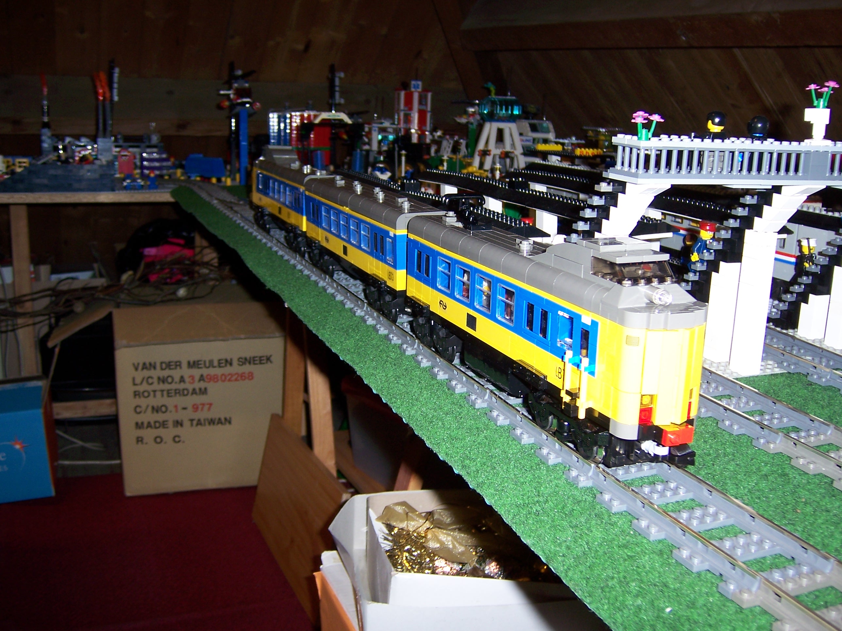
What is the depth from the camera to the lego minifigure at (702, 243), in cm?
68.5
